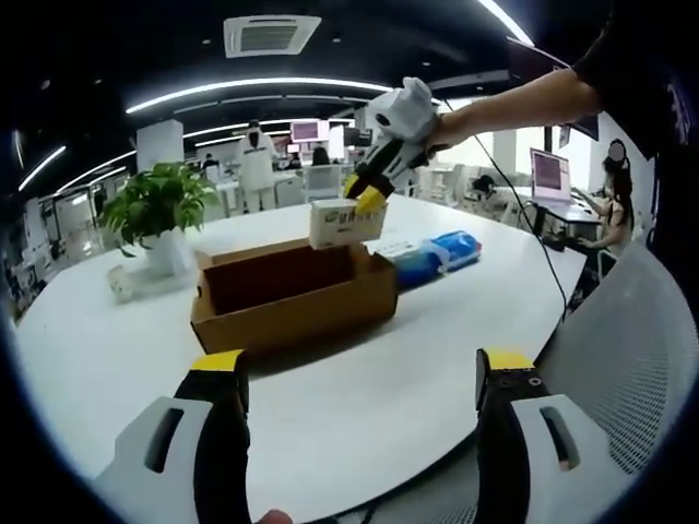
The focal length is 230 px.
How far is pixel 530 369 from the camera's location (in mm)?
69

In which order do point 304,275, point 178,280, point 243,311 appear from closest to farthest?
1. point 243,311
2. point 304,275
3. point 178,280

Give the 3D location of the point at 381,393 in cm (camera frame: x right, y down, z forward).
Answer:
(2.6, 16.3, 23.3)

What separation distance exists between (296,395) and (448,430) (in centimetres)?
17.6

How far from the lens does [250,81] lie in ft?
9.85

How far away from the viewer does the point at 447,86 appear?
393.1cm

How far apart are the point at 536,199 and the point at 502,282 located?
0.67 meters

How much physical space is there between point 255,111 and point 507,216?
20.764 feet

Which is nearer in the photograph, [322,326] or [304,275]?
[322,326]

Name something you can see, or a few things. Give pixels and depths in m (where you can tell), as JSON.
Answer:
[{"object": "blue packet", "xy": [442, 253], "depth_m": 0.482}, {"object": "potted plant", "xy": [158, 214]}, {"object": "broad white bench", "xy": [360, 382], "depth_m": 0.249}, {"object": "shoe box", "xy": [295, 300], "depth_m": 0.267}, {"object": "grey mesh chair", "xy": [624, 360]}, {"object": "carton", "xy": [345, 223], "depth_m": 0.318}]

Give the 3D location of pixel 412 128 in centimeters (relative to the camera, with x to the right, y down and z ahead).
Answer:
(6.6, -15.6, 25.4)

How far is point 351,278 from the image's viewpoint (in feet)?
1.56

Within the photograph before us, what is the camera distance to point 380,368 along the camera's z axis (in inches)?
10.59

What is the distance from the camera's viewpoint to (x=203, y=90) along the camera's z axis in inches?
105.82

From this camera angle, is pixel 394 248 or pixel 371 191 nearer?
pixel 371 191

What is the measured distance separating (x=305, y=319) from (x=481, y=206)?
15.629ft

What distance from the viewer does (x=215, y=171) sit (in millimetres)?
4336

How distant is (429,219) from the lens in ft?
2.89
